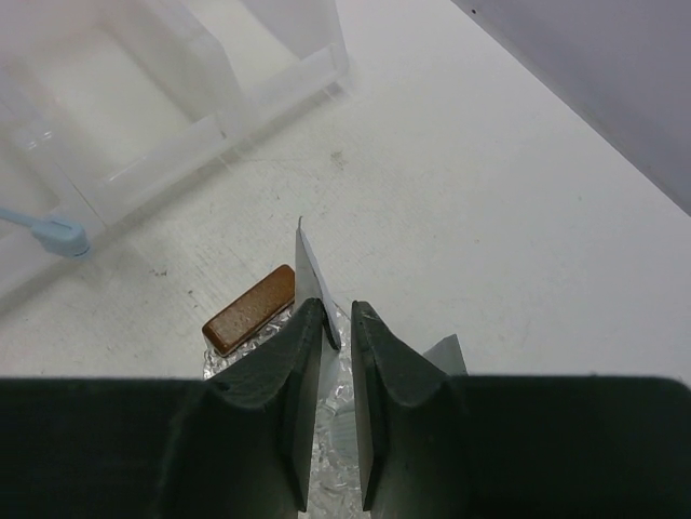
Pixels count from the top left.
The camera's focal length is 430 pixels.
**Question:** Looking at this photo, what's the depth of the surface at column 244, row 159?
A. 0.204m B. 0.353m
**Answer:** B. 0.353m

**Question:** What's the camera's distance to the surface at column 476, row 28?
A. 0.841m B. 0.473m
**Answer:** B. 0.473m

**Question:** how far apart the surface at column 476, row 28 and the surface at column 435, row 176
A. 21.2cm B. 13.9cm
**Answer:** A. 21.2cm

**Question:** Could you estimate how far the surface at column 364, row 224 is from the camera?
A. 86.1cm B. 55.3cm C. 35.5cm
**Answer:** C. 35.5cm

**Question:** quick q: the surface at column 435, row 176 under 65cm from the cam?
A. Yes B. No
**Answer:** A. Yes

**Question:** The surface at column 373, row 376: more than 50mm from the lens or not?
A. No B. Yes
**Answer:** B. Yes

